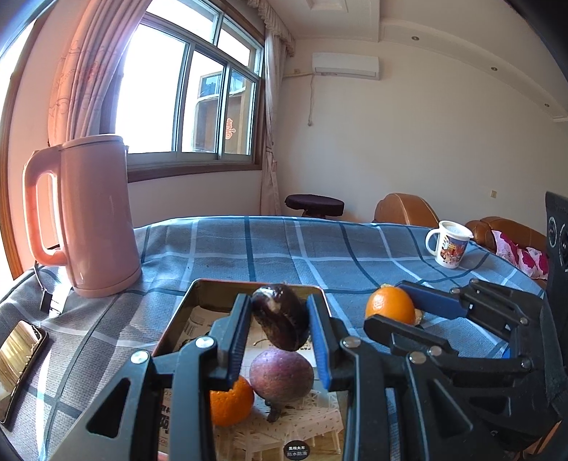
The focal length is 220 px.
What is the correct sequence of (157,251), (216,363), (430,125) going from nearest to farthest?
(216,363)
(157,251)
(430,125)

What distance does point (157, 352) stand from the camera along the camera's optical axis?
5.09 inches

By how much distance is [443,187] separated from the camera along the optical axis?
206.4cm

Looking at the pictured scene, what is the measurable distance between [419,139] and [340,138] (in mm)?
941

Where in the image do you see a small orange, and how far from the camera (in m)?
(231,403), 0.109 m

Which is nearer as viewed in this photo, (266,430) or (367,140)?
(266,430)

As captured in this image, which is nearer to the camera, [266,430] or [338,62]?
[266,430]

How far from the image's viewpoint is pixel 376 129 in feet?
7.11

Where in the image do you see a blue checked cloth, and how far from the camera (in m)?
(285, 246), 0.417 m

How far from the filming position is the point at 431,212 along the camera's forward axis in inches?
50.14

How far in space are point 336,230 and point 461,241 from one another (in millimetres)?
314

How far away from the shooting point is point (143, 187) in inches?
39.82

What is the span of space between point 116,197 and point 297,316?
11.81 inches

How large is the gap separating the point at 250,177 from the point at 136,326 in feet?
6.95

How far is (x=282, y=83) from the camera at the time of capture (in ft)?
7.64

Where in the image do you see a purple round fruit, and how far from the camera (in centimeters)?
(281, 375), 12.6 centimeters

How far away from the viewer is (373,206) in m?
2.41

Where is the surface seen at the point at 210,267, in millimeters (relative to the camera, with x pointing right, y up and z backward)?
(-122, -59, -348)

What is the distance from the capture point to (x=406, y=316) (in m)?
0.12

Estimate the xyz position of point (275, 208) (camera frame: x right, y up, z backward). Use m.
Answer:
(-0.093, 0.253, -2.485)

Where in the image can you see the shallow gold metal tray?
(183, 307)
